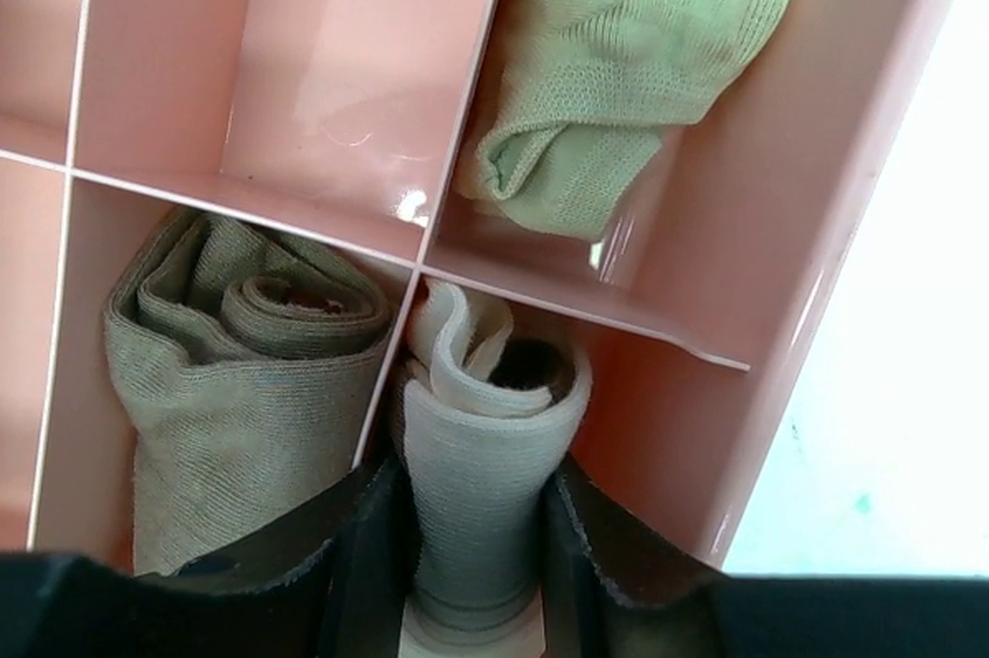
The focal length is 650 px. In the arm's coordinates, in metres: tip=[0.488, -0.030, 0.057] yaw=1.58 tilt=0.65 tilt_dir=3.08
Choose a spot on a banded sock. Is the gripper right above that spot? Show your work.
Banded sock: pixel (482, 468)
Going straight down, the gripper lands at: (477, 449)
Error right in the image ≈ 0.000 m
Error up in the image ≈ 0.008 m (measured parallel to the ground, though from here the point appears below the landing spot)
Image right, in the arm's axes = (cos(yaw), sin(yaw)) = (cos(1.58), sin(1.58)) = (-0.009, 1.000)
Image up, in the arm's axes = (-sin(yaw), cos(yaw)) = (-1.000, -0.009)
Move = error right × image right + error up × image up = 0.000 × (-0.009, 1.000) + 0.008 × (-1.000, -0.009) = (-0.008, 0.000) m
New position = tip + move = (0.488, -0.030) + (-0.008, 0.000) = (0.480, -0.030) m
Distance to move = √((-0.008)² + 0.000²) = 0.008 m
Lined up (within 0.02 m)? 0.008 < 0.02, so yes
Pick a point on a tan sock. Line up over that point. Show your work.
Tan sock: pixel (225, 402)
Going straight down, the gripper lands at: (477, 449)
Error right in the image ≈ -0.050 m
Error up in the image ≈ 0.015 m
Image right, in the arm's axes = (cos(yaw), sin(yaw)) = (cos(1.58), sin(1.58)) = (-0.009, 1.000)
Image up, in the arm's axes = (-sin(yaw), cos(yaw)) = (-1.000, -0.009)
Move = error right × image right + error up × image up = -0.050 × (-0.009, 1.000) + 0.015 × (-1.000, -0.009) = (-0.015, -0.050) m
New position = tip + move = (0.488, -0.030) + (-0.015, -0.050) = (0.473, -0.080) m
Distance to move = √((-0.015)² + (-0.050)²) = 0.052 m
Lined up to begin with (within 0.02 m)? 0.052 ≥ 0.02, so no
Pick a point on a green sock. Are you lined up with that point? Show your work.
Green sock: pixel (614, 88)
Going straight down, the gripper lands at: (477, 449)
Error right in the image ≈ 0.029 m
Error up in the image ≈ 0.079 m
Image right, in the arm's axes = (cos(yaw), sin(yaw)) = (cos(1.58), sin(1.58)) = (-0.009, 1.000)
Image up, in the arm's axes = (-sin(yaw), cos(yaw)) = (-1.000, -0.009)
Move = error right × image right + error up × image up = 0.029 × (-0.009, 1.000) + 0.079 × (-1.000, -0.009) = (-0.079, 0.028) m
New position = tip + move = (0.488, -0.030) + (-0.079, 0.028) = (0.409, -0.002) m
Distance to move = √((-0.079)² + 0.028²) = 0.084 m
Lined up (within 0.02 m)? 0.084 ≥ 0.02, so no
